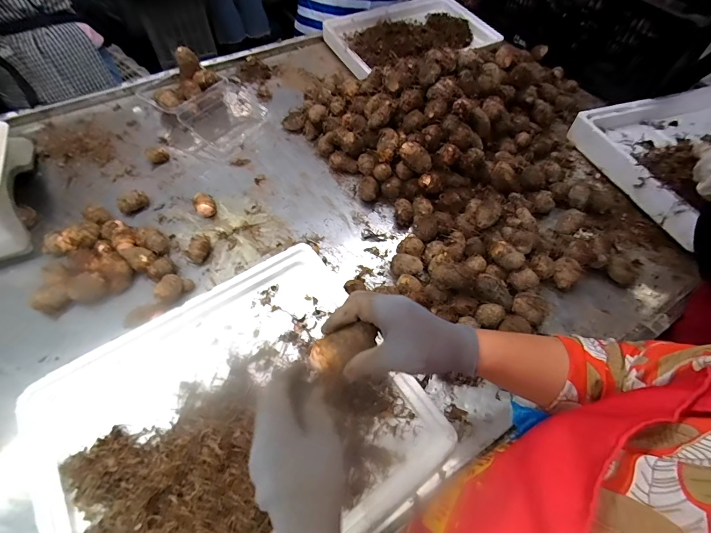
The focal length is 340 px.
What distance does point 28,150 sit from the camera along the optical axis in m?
0.69

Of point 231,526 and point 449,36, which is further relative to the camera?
point 449,36

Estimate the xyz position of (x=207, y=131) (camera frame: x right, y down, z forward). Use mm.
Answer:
(-351, -320, 815)

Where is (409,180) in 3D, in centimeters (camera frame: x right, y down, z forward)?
(10.5, -16.8, 67.2)

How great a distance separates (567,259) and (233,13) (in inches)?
84.76

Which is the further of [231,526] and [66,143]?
[66,143]

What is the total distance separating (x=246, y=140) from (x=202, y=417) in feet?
1.91

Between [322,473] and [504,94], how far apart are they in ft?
2.37

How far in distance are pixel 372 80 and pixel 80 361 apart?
0.68m

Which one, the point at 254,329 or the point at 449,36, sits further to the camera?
the point at 449,36

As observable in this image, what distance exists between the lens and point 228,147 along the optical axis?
2.490ft

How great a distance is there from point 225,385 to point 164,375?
92 mm

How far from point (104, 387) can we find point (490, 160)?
749 millimetres

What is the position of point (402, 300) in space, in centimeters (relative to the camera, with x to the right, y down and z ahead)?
(4.7, 3.5, 35.1)

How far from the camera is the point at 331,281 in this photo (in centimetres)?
58.4

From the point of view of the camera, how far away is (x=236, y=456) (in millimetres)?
392

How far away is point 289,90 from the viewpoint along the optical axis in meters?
0.86

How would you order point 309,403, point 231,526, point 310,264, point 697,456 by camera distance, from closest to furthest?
point 697,456
point 309,403
point 231,526
point 310,264

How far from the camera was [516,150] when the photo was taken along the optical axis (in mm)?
695

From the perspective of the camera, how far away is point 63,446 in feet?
1.40

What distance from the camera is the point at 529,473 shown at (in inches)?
9.06

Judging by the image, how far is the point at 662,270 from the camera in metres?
0.60

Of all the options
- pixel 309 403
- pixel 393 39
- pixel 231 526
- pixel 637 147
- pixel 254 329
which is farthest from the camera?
pixel 393 39
